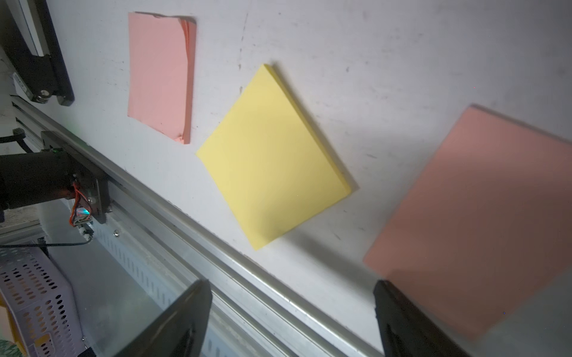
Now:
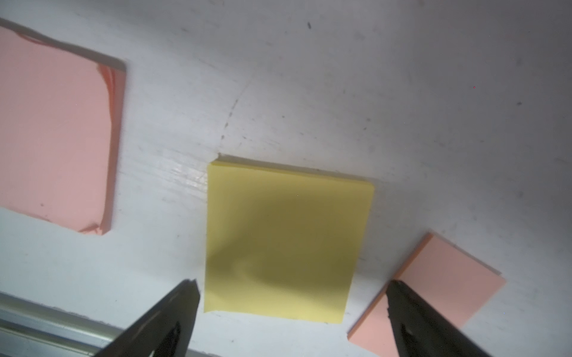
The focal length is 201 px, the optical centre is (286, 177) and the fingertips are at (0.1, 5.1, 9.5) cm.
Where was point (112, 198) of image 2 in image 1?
[190, 119]
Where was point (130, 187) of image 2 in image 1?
[196, 107]
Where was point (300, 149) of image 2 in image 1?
[297, 39]
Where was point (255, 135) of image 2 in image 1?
[261, 40]
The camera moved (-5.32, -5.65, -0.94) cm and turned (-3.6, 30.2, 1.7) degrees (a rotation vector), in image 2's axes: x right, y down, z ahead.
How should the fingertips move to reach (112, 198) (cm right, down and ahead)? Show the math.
Same point in image 1: (190, 119)
Lens distortion: small
With the camera's turn undone = (190, 119) rotated by (3.6, -30.2, -1.7) degrees = (-20, 71)
Shift in x = -20 - 112 = -132 px
Pixels from centre = -20 - 286 = -306 px
Depth = (focal length · move right - pixels from centre · move ahead) / shift = (201 · (-5.32) - (-306) · (-0.94)) / (-132) = (-1069.32 - 287.64) / (-132) = -1356.96 / (-132) = 10.3 cm
Right of the camera = (x - centre x) · depth / focal length = (112 - 286) · 10.3 / 201 = -8.9 cm
Down from the camera = (y - centre y) · depth / focal length = (198 - 177) · 10.3 / 201 = 1.1 cm
From the fingertips = (right, down, depth) - fingertips = (-8.9, 1.1, 10.3) - (0.1, 5.1, 9.5) = (-9.0, -4.0, 0.8) cm
Between the fingers? no
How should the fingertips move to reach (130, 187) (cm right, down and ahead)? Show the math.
Same point in image 1: (196, 107)
Lens distortion: small
With the camera's turn undone = (196, 107) rotated by (3.6, -30.2, -1.7) degrees = (-7, 53)
Shift in x = -7 - 130 = -137 px
Pixels from centre = -7 - 286 = -293 px
Depth = (focal length · move right - pixels from centre · move ahead) / shift = (201 · (-5.32) - (-293) · (-0.94)) / (-137) = (-1069.32 - 275.42) / (-137) = -1344.74 / (-137) = 9.8 cm
Right of the camera = (x - centre x) · depth / focal length = (130 - 286) · 9.8 / 201 = -7.6 cm
Down from the camera = (y - centre y) · depth / focal length = (187 - 177) · 9.8 / 201 = 0.5 cm
From the fingertips = (right, down, depth) - fingertips = (-7.6, 0.5, 9.8) - (0.1, 5.1, 9.5) = (-7.7, -4.6, 0.3) cm
Between the fingers? no
